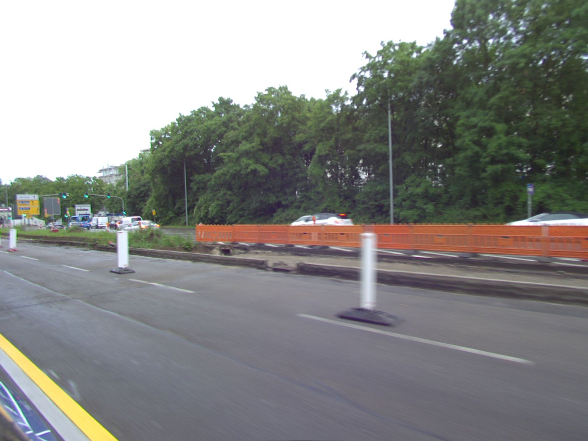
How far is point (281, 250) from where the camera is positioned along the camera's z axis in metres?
17.7

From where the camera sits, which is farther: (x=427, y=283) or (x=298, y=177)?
(x=298, y=177)

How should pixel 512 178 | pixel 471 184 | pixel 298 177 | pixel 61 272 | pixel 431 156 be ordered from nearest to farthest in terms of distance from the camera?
pixel 61 272 < pixel 512 178 < pixel 471 184 < pixel 431 156 < pixel 298 177

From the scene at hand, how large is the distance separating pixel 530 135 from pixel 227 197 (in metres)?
33.9

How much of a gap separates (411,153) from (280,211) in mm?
17787

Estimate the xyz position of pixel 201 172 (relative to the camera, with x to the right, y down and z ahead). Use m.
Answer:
(-16.12, -8.22, 64.62)

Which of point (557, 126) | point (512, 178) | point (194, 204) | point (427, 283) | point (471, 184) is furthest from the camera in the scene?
point (194, 204)

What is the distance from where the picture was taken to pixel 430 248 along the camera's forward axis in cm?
1334

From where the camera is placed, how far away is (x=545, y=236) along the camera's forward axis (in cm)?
1075

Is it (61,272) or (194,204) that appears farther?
(194,204)

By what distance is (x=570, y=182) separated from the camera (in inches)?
858

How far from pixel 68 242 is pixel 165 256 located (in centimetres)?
1537

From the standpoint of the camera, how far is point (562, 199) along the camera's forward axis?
2101 cm

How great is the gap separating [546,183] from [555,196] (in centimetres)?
158

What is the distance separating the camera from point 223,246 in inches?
861

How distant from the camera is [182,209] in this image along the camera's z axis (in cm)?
5970

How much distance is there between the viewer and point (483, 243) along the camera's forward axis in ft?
39.5

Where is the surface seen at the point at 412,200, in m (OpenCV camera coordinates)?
(10.38, -1.71, 31.79)

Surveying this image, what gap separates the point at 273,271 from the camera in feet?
37.9

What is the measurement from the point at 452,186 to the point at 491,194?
12.3 ft

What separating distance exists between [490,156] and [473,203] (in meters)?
4.17

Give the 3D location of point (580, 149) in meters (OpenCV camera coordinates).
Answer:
(16.85, -4.03, 21.11)

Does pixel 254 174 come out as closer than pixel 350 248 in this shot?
No
